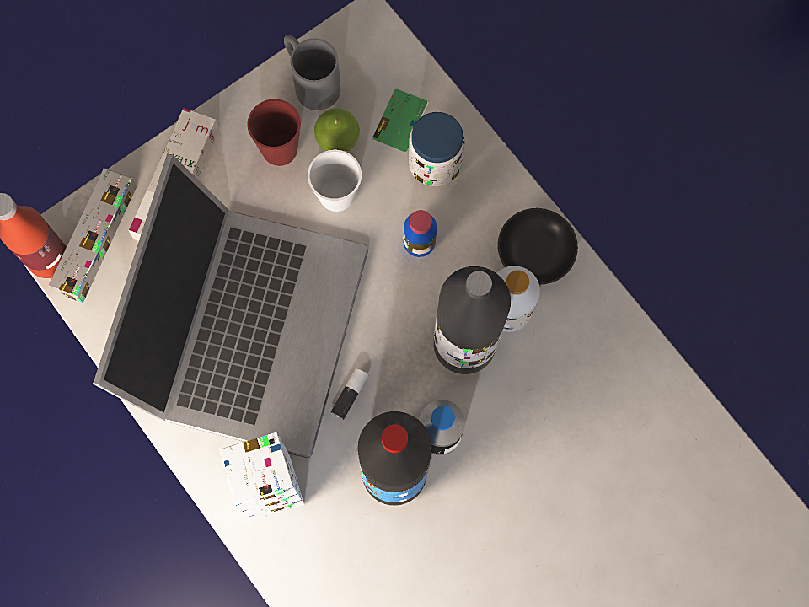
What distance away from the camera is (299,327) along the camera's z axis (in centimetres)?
181.6

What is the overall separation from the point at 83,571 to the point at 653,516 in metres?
1.338

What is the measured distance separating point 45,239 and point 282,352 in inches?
13.79

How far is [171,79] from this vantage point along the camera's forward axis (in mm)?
2912

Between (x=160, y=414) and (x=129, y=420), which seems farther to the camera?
(x=129, y=420)

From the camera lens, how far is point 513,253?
1.853 meters

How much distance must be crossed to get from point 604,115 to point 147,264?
1.496 m

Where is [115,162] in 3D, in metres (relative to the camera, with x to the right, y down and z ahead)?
(-0.633, -0.309, 2.861)

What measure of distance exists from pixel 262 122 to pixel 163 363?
1.218 feet

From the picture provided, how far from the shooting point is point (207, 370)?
1.799 metres

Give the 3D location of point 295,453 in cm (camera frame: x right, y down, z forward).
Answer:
(-14.8, 20.3, 177.2)

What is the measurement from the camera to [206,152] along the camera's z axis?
187.8cm

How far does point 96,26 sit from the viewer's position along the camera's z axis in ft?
9.656

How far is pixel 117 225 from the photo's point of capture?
1.857 metres

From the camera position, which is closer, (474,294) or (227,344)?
(474,294)

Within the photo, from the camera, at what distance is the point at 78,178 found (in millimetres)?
2851

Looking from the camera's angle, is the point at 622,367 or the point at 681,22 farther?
the point at 681,22
